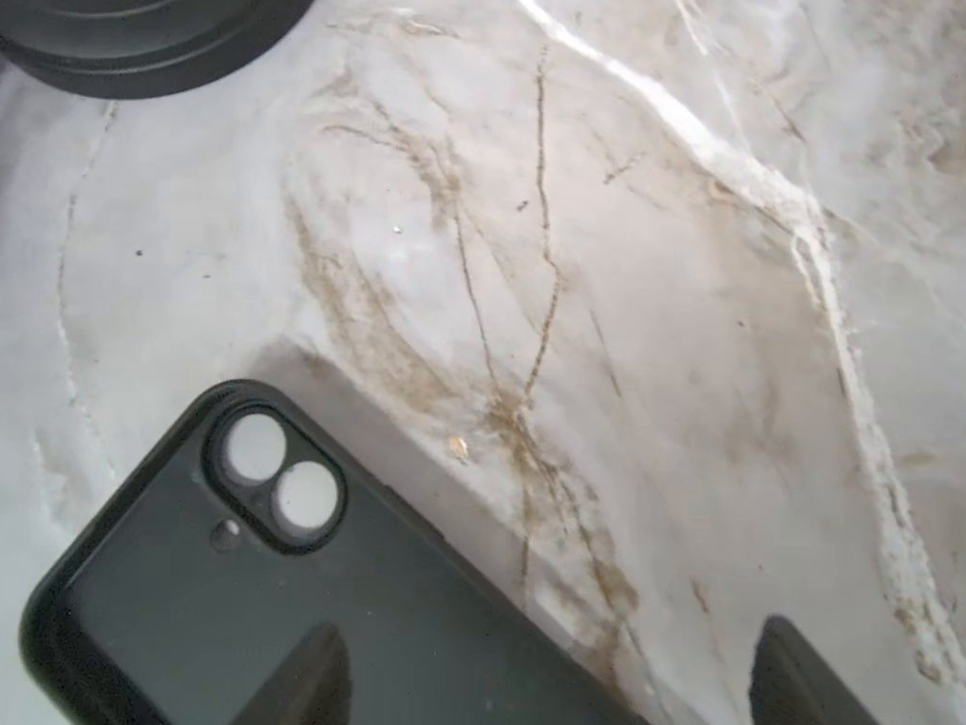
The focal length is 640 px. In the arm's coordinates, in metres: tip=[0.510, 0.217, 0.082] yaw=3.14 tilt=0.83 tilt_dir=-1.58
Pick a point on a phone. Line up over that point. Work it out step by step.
Phone: pixel (253, 538)
Going straight down, the gripper lands at: (545, 616)
Gap right in the image ≈ -0.070 m
Gap up in the image ≈ 0.017 m
Image right, in the arm's axes = (cos(yaw), sin(yaw)) = (cos(3.14), sin(3.14)) = (-1.000, 0.002)
Image up, in the arm's axes = (-sin(yaw), cos(yaw)) = (-0.002, -1.000)
Move = gap right * image right + gap up * image up = -0.070 * (-1.000, 0.002) + 0.017 * (-0.002, -1.000) = (0.070, -0.017) m
New position = tip + move = (0.510, 0.217) + (0.070, -0.017) = (0.580, 0.200) m
Length of the move = sqrt(0.070^2 + (-0.017)^2) = 0.072 m
Already lined up (within 0.02 m)? 0.072 >= 0.02, so no
